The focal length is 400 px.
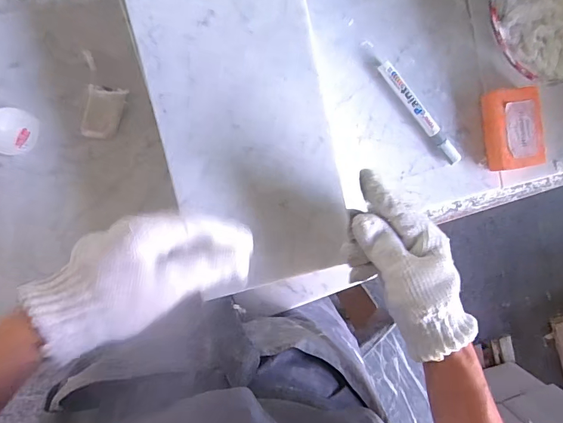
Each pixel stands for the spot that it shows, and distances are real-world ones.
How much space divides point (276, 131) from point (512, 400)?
1253 millimetres

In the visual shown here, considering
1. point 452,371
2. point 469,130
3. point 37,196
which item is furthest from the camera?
point 469,130

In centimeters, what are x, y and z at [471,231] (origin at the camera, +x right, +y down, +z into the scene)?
(64.8, 6.7, 131.9)

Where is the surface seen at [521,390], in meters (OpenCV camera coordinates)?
(0.727, 0.539, 1.151)

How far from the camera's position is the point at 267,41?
14.35 inches

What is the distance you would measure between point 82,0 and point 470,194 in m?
0.492

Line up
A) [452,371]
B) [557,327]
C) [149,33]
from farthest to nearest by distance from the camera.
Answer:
[557,327]
[149,33]
[452,371]

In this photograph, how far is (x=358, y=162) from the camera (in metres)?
0.472

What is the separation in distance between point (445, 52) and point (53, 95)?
434 mm

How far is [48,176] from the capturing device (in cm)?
43.9

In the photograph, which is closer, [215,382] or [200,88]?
[215,382]

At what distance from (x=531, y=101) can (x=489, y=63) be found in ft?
0.226

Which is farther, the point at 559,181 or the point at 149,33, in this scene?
the point at 559,181

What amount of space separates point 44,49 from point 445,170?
1.482ft

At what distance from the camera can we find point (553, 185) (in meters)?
0.514

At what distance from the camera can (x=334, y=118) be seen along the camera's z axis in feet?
1.522

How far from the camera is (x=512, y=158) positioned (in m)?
0.456

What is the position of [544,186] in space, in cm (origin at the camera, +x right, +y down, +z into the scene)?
(35.1, -3.4, 51.0)

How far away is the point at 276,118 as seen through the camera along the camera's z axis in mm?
369

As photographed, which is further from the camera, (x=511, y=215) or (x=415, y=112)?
(x=511, y=215)

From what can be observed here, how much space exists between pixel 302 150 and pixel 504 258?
4.142 ft

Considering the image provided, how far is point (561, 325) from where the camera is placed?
1.326 metres

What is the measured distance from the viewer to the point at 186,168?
365 millimetres
